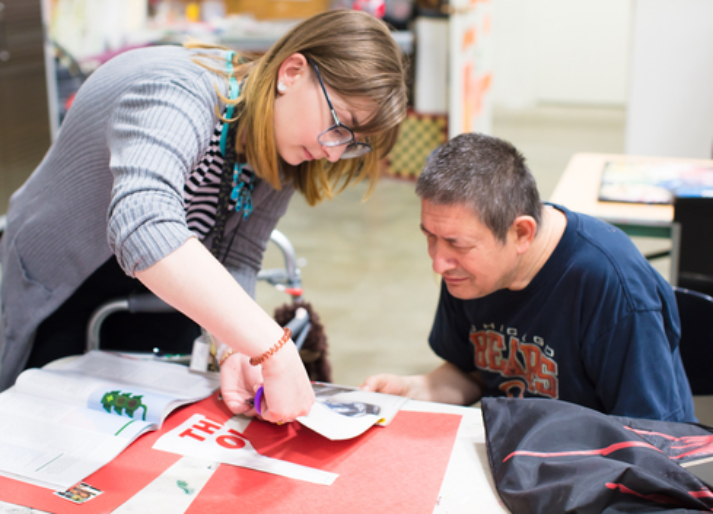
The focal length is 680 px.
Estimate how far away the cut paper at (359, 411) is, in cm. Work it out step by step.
Edges: (312, 384), (406, 400)
Real size: about 16.8 cm
Size in pixels = sqrt((406 - 312)^2 + (400 - 384)^2) = 95 px
Depth = focal length * real size / size in pixels = 680 * 16.8 / 95 = 120.3 cm
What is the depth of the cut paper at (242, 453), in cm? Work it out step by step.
Edges: (159, 436), (337, 475)
Real size: about 29.6 cm
Size in pixels = sqrt((337 - 159)^2 + (475 - 436)^2) = 182 px
Depth = focal length * real size / size in pixels = 680 * 29.6 / 182 = 110.6 cm
